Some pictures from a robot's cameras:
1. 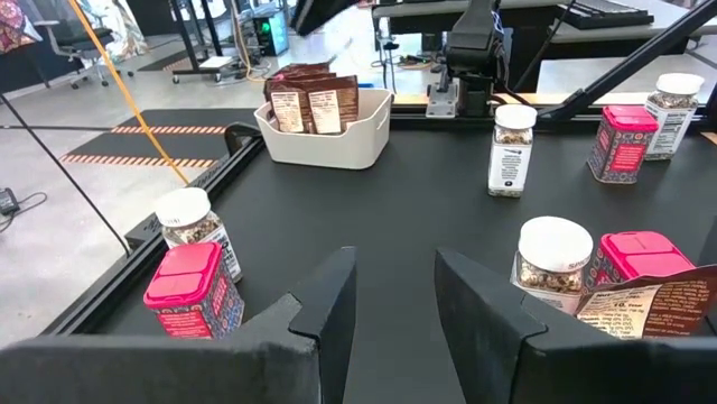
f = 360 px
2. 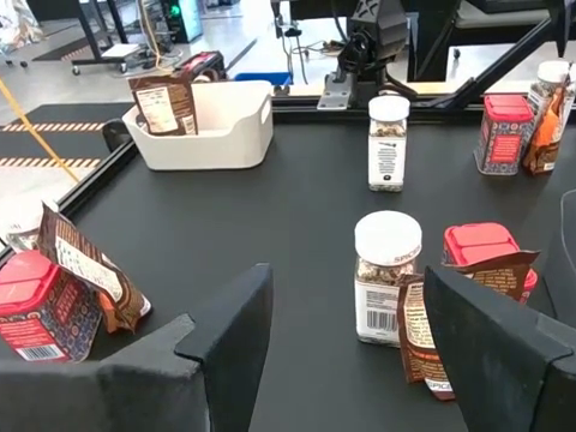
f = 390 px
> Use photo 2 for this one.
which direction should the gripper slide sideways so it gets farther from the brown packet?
right
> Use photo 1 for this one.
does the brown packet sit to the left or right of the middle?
right
